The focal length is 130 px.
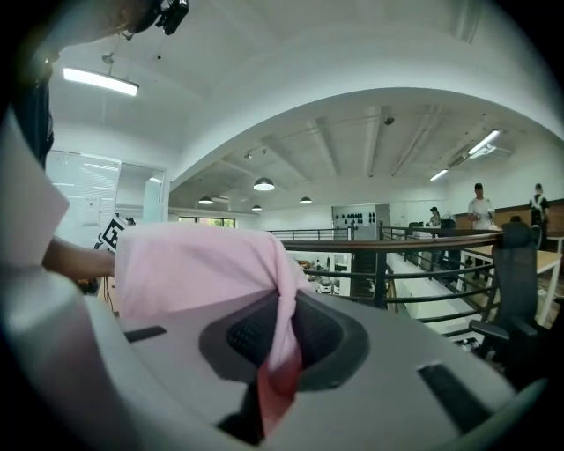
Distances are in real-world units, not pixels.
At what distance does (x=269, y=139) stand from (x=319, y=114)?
9.692ft

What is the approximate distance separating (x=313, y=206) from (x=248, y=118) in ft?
18.52

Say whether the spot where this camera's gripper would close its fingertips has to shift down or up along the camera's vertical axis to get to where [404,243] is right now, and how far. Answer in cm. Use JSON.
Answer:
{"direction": "down", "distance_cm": 6.8}

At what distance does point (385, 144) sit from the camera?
327.2cm

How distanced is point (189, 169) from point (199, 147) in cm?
44.3

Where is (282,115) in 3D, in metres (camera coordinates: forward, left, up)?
(1.082, 0.044, 1.061)

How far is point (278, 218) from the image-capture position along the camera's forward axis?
23.661ft

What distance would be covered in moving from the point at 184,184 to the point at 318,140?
18.796 feet

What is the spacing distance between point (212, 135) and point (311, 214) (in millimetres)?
5617

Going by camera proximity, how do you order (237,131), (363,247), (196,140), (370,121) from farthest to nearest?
1. (370,121)
2. (196,140)
3. (237,131)
4. (363,247)

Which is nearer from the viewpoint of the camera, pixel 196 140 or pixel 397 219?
pixel 196 140

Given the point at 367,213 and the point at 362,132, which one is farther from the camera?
the point at 367,213

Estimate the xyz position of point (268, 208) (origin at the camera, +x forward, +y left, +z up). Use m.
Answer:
(7.291, 1.034, 0.904)

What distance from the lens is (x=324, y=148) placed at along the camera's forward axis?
403.2 cm

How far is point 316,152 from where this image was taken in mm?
4346

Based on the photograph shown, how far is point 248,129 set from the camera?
1.26 meters

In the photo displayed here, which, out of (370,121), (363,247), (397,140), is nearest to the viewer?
(363,247)

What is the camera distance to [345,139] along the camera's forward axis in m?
3.52

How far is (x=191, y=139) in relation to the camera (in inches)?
79.37

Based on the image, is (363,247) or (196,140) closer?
(363,247)

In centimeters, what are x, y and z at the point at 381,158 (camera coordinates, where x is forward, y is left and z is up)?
(413.1, -357.7, 249.8)

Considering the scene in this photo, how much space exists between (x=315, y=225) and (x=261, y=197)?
130.06 inches

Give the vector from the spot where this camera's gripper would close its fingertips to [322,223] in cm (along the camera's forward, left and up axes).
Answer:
(635.8, -175.0, 11.6)

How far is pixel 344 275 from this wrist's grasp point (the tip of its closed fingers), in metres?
1.02

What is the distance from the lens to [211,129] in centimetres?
166.1

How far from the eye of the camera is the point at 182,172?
6.676 ft

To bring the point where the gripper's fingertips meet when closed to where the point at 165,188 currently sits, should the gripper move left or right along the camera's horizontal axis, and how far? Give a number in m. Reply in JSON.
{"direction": "left", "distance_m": 2.529}
